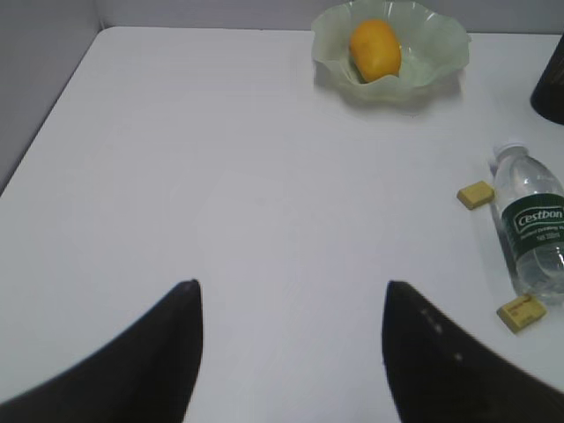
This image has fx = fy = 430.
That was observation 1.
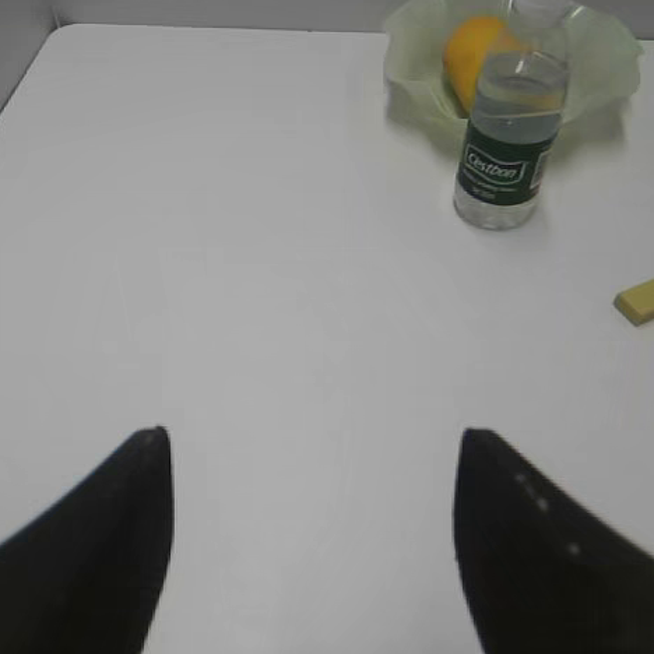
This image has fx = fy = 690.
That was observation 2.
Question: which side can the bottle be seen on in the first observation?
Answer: right

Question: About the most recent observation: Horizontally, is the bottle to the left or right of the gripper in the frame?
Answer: right

